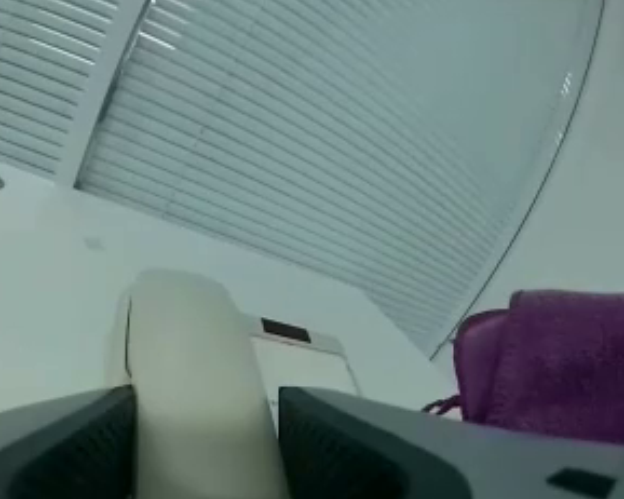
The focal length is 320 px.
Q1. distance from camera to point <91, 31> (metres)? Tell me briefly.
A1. Roughly 0.323 meters.

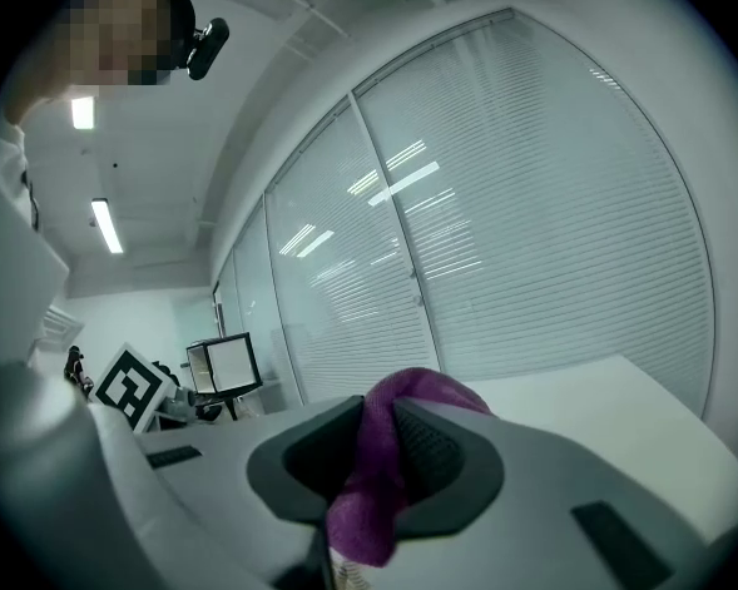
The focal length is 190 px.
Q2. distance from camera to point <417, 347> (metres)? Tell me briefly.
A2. Roughly 0.708 meters.

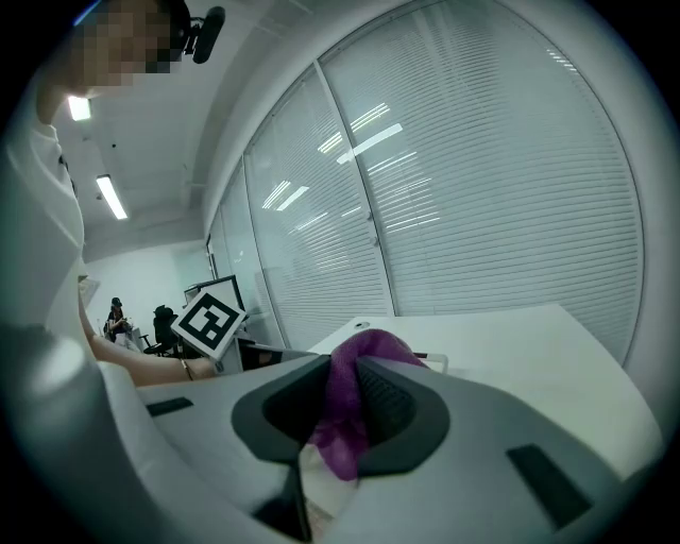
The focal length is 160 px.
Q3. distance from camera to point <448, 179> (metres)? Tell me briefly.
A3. Roughly 0.438 meters.

